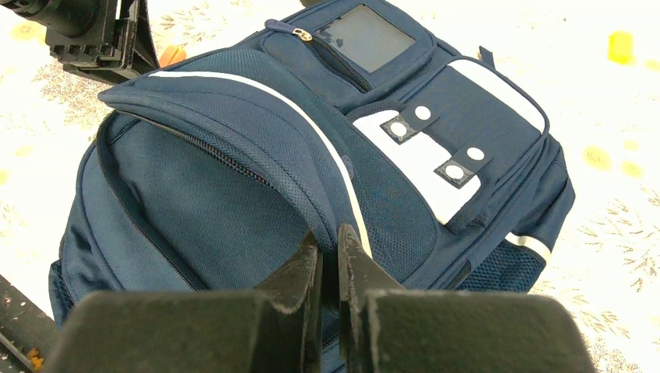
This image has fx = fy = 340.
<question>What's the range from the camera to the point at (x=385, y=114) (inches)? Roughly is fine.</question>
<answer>Maybe 12 in.</answer>
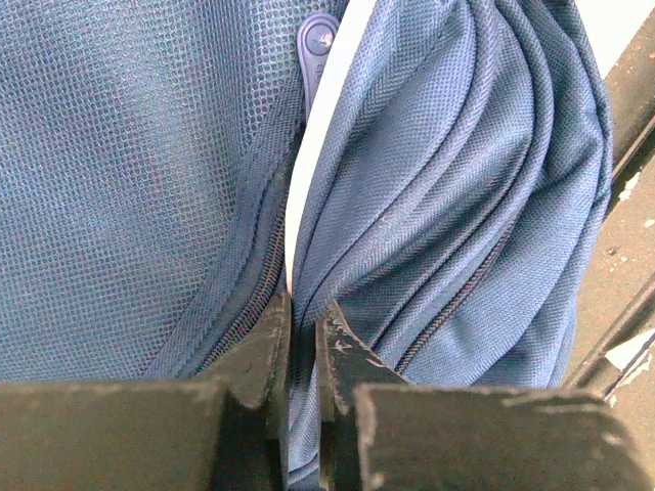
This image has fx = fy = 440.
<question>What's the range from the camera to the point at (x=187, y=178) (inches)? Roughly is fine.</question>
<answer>Maybe 6 in.</answer>
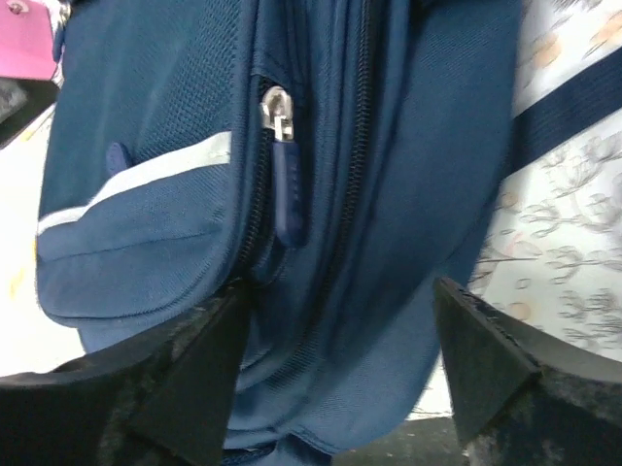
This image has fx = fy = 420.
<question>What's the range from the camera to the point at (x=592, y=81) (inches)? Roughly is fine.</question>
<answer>Maybe 7 in.</answer>
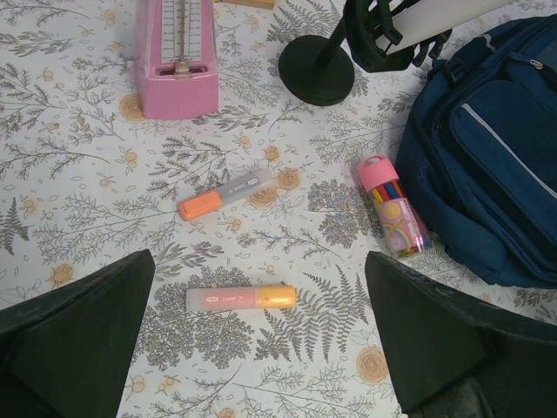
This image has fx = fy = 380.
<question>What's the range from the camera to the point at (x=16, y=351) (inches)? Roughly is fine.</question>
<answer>Maybe 3 in.</answer>
